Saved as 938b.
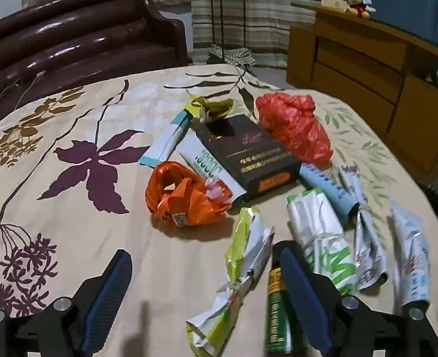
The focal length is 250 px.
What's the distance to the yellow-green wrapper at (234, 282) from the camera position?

Approx. 12.7 cm.

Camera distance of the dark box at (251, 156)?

Approx. 19.7 cm.

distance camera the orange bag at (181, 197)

Approx. 15.2 cm.

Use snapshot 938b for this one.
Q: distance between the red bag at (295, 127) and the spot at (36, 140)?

Approx. 32.4 cm.

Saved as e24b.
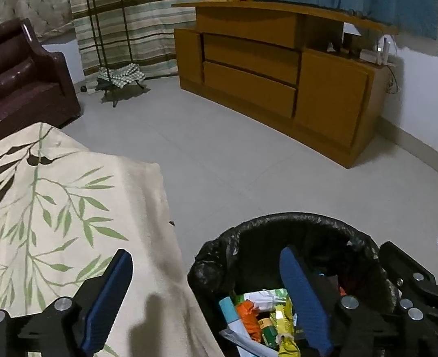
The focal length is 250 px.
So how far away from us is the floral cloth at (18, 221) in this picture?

Approx. 17.0 cm.

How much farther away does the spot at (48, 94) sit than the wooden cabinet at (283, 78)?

Approx. 21.9 cm.

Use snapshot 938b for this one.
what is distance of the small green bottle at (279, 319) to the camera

Approx. 10.8 cm.

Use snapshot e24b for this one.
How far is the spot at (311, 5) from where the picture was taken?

Approx. 119.1 cm.

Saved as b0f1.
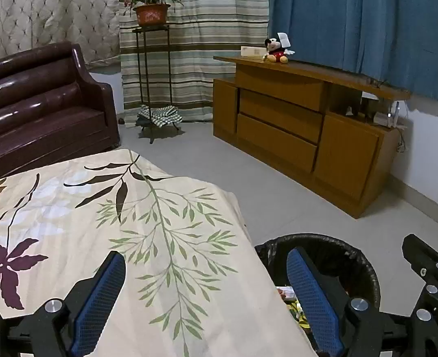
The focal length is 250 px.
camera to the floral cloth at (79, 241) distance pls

Approx. 28.2 cm.

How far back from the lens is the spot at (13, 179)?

Approx. 43.7 cm.

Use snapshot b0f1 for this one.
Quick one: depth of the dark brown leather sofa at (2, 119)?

Approx. 136.1 cm.

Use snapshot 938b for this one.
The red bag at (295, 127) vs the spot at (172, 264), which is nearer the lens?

The spot at (172, 264).

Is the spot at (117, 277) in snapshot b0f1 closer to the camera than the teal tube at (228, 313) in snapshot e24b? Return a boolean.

True

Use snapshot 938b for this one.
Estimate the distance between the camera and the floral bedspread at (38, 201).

Approx. 18.8 cm.

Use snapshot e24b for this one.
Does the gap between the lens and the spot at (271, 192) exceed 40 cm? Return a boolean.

True

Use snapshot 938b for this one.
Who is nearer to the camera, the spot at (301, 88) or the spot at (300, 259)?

The spot at (300, 259).

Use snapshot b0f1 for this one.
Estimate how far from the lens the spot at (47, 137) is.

Approx. 139.5 cm.

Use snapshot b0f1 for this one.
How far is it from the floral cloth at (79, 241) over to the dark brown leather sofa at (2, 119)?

Approx. 193.0 cm.

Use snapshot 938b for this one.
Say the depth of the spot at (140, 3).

Approx. 173.7 cm.

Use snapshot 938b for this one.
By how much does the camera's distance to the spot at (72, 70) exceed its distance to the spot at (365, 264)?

Approx. 128.8 cm.

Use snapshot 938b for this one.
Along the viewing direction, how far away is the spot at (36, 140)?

Approx. 27.3 cm.

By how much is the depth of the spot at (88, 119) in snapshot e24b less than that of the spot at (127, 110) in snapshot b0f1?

68.0 cm.

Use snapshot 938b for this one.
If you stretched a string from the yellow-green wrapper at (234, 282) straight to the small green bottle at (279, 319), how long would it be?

Approx. 3.2 cm.

